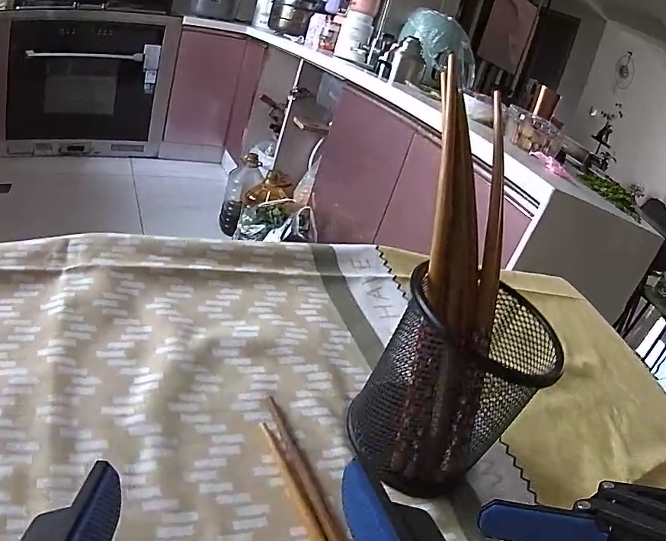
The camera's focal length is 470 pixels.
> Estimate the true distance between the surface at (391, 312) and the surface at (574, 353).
0.224 meters.
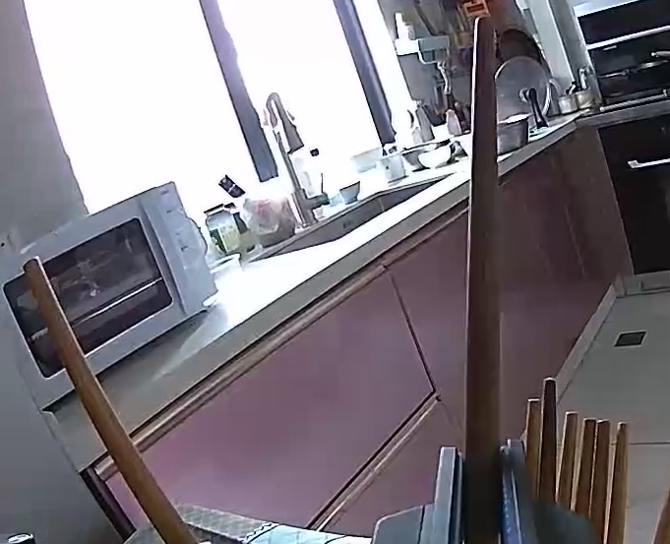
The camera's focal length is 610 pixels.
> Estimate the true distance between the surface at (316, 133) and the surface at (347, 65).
0.393 meters.
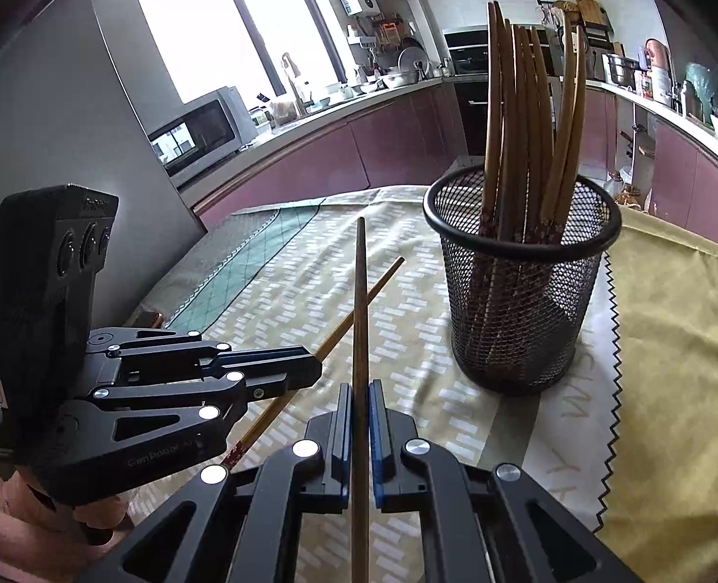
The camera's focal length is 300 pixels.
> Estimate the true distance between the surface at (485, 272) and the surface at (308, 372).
0.100 meters.
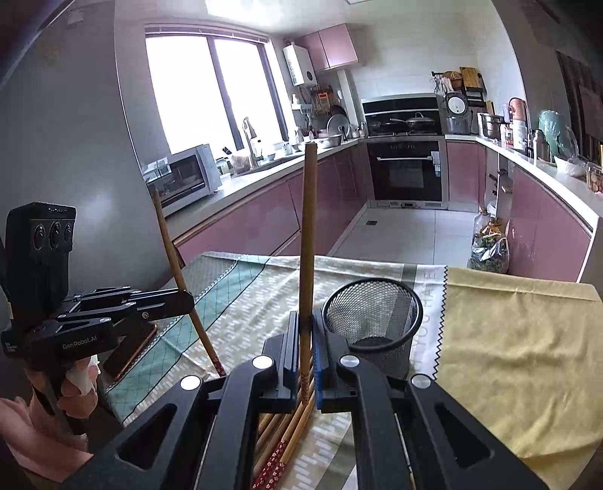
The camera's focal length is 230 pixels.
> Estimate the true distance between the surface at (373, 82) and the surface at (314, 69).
0.721 meters.
